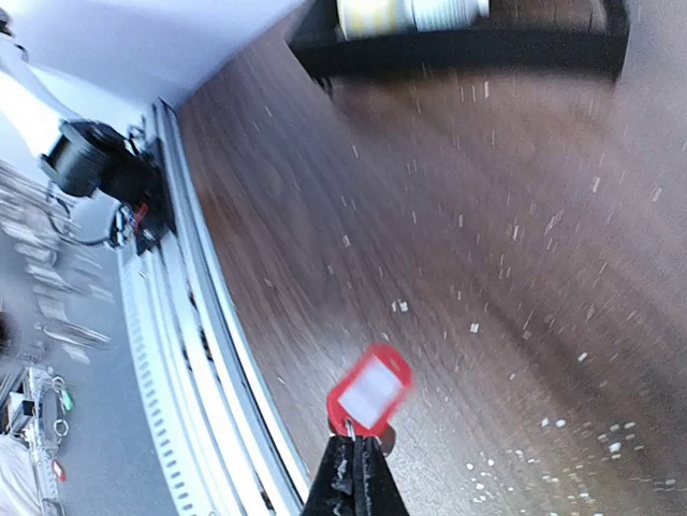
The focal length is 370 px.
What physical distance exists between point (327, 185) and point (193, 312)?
176 millimetres

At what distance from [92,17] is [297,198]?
1.537 ft

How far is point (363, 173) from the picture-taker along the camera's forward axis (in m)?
0.294

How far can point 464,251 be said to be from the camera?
237 mm

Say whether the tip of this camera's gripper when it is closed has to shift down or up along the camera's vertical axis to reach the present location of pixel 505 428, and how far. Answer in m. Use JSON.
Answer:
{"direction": "down", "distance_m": 0.050}

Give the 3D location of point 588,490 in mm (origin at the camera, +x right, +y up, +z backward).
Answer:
(142, -139, -151)

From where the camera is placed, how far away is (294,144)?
341 mm

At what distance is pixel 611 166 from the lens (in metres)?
0.206

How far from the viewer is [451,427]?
0.203 m

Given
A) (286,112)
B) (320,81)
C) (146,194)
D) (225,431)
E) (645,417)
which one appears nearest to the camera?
(645,417)

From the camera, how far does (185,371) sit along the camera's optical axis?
1.017 feet

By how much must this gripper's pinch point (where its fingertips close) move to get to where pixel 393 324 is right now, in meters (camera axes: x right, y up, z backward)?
(0.029, 0.008, -0.150)

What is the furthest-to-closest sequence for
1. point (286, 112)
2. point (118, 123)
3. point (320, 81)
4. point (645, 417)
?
point (118, 123) > point (286, 112) > point (320, 81) > point (645, 417)

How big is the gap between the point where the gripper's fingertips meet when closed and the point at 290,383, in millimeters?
180

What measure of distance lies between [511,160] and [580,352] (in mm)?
141

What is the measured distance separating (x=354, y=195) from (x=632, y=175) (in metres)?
0.215

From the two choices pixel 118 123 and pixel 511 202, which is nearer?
pixel 511 202

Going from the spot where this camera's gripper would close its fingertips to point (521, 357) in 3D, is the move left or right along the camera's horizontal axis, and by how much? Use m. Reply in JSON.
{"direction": "right", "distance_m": 0.104}

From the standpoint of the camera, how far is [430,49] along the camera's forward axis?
25.3 centimetres

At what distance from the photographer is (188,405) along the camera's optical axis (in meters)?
0.295

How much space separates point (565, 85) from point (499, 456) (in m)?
0.276

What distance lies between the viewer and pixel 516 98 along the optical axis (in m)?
0.253

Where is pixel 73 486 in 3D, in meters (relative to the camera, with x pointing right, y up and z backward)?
(-0.392, -0.330, -0.343)

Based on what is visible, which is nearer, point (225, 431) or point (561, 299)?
point (561, 299)

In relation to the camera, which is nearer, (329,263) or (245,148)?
(329,263)

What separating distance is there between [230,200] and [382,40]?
21.3 cm

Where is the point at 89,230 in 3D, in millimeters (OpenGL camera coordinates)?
(-429, 40, -500)
